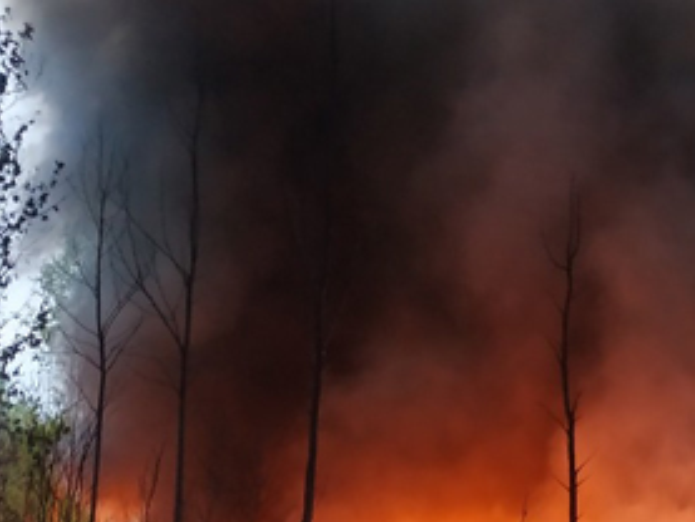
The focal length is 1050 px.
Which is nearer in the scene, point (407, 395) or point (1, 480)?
point (1, 480)

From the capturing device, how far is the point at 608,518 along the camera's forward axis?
31754mm

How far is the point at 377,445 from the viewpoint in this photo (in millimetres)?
35527

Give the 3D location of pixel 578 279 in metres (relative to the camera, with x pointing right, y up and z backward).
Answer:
(7.94, -0.66, -35.38)

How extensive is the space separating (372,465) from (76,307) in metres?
12.2

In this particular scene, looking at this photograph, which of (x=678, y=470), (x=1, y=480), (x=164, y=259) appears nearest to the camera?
(x=1, y=480)

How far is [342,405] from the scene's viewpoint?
3594cm

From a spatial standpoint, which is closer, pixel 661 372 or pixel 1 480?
pixel 1 480

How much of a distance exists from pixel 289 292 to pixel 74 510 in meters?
10.3

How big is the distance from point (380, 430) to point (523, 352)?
5.53m

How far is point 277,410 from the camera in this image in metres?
35.6

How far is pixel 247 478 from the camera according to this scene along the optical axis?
107 ft

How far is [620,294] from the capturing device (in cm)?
3451

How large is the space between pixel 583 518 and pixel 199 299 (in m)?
15.3

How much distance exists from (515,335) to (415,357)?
3.55 metres

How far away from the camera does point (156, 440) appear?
3777 centimetres

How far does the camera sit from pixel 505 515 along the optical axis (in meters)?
33.6

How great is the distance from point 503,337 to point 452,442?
4.00 m

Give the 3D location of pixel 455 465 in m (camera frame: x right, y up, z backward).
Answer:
(3.65, -6.88, -34.89)

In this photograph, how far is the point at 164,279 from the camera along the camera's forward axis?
40.1m

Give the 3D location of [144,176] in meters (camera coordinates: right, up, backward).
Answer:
(-6.64, 2.76, -37.19)

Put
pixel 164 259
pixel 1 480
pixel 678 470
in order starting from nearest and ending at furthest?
pixel 1 480 < pixel 678 470 < pixel 164 259
